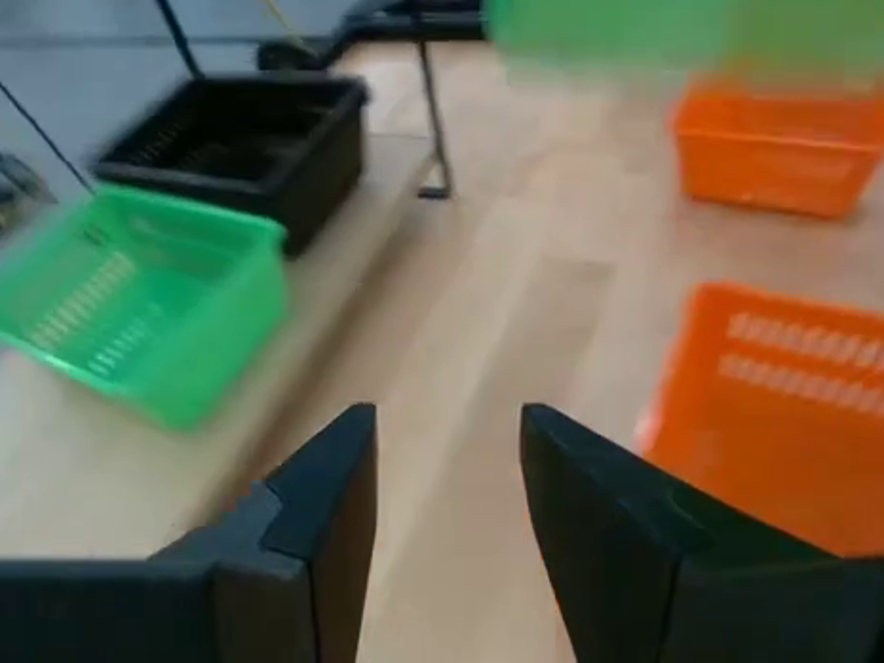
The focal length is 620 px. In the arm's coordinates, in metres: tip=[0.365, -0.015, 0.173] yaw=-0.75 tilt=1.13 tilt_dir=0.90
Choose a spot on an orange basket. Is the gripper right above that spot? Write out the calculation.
Orange basket: at (782, 151)
Going straight down, the gripper lands: below the image
Error right in the image: about 0.190 m
Error up in the image: about 0.247 m
Image right, in the arm's axes = (cos(yaw), sin(yaw)) = (cos(-0.75), sin(-0.75)) = (0.732, -0.682)
Image up, in the arm's axes = (-sin(yaw), cos(yaw)) = (0.682, 0.732)
Move = error right * image right + error up * image up = 0.190 * (0.732, -0.682) + 0.247 * (0.682, 0.732) = (0.308, 0.051) m
Goal = tip + move = (0.365, -0.015) + (0.308, 0.051) = (0.673, 0.036) m
Length of the move = sqrt(0.308^2 + 0.051^2) = 0.312 m
Lined up (within 0.02 m)? 0.312 >= 0.02, so no
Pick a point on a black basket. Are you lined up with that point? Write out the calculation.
Black basket: at (246, 147)
Going straight down, the gripper lands: below the image
Error right in the image: about -0.142 m
Error up in the image: about 0.352 m
Image right, in the arm's axes = (cos(yaw), sin(yaw)) = (cos(-0.75), sin(-0.75)) = (0.732, -0.682)
Image up, in the arm's axes = (-sin(yaw), cos(yaw)) = (0.682, 0.732)
Move = error right * image right + error up * image up = -0.142 * (0.732, -0.682) + 0.352 * (0.682, 0.732) = (0.136, 0.355) m
Goal = tip + move = (0.365, -0.015) + (0.136, 0.355) = (0.501, 0.340) m
Length of the move = sqrt(0.136^2 + 0.355^2) = 0.380 m
Lined up (within 0.02 m)? 0.380 >= 0.02, so no
